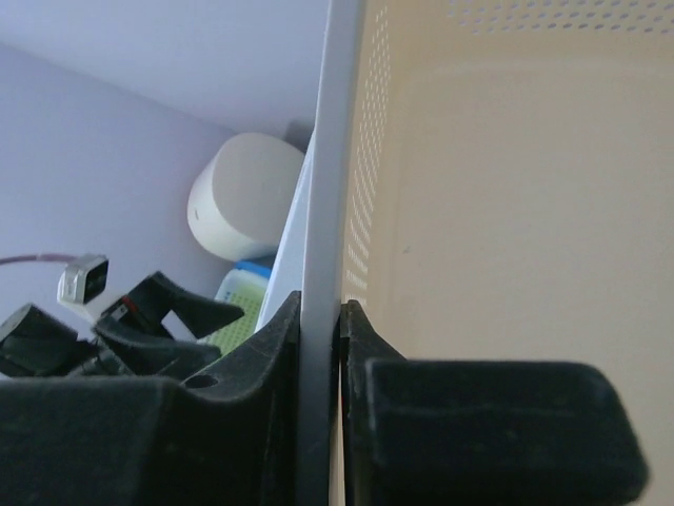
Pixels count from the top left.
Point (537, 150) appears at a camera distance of 9.5 inches.
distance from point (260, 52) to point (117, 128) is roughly 17.6 inches
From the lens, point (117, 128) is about 34.3 inches away.
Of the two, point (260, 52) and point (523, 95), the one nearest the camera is point (523, 95).
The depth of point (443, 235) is 9.6 inches.
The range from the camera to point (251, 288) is 31.6 inches.
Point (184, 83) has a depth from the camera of 30.8 inches.
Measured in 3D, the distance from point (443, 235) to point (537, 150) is 2.9 inches.
